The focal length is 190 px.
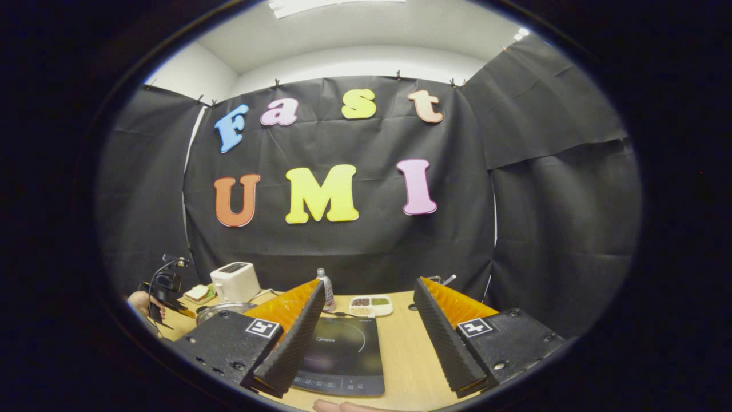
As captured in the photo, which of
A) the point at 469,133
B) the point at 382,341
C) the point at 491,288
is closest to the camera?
the point at 382,341

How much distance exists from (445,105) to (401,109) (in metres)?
0.304

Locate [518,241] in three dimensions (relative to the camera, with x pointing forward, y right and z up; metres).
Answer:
(0.622, 0.708, -0.166)

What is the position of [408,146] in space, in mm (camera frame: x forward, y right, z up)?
(895, 215, 382)

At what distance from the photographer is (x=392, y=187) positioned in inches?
34.56

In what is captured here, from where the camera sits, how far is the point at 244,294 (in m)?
0.563

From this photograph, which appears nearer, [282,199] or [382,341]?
[382,341]

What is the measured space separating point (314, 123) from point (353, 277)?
0.960 m

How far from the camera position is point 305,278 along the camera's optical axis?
0.846 meters

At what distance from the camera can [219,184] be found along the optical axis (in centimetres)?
81.2

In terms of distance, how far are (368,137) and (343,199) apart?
403 millimetres

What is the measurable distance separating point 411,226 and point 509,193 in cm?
54.1

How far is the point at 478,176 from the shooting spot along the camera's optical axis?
0.847 m

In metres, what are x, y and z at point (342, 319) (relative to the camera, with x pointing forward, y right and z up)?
(0.473, -0.077, -0.382)

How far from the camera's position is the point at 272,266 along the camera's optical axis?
836 millimetres

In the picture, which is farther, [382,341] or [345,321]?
[345,321]

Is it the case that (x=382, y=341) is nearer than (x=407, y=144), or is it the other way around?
(x=382, y=341)

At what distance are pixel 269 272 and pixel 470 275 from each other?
1.088 m

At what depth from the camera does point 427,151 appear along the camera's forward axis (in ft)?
2.873

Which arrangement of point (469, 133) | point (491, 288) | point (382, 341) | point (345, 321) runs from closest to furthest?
point (382, 341) → point (345, 321) → point (491, 288) → point (469, 133)

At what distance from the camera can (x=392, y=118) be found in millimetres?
909

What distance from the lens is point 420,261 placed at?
0.854 metres

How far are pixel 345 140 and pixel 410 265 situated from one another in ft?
2.620
